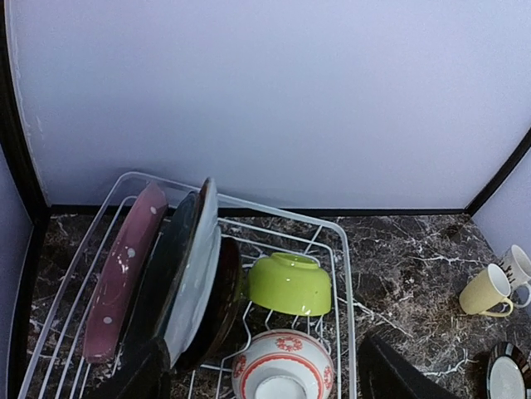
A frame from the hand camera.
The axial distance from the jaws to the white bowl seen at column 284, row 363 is 9.3 centimeters.
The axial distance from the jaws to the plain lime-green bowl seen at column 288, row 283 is 17.0 centimeters.
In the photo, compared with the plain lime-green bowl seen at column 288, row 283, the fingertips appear lower.
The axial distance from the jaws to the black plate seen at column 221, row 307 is 10.9 centimeters.
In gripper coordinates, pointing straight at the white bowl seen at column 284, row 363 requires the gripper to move down.
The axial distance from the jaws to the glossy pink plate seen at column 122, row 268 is 8.6 centimeters.
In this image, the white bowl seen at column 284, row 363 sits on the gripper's right.
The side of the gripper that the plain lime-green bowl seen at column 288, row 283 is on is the right.
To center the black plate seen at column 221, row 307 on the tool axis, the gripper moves 3.4 centimeters to the left and 8.7 centimeters down.
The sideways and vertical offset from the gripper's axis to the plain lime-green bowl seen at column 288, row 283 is 2.8 centimeters to the right and 11.2 centimeters down.
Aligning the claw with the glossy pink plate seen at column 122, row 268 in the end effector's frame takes 10.1 centimeters to the left and 3.2 centimeters down.
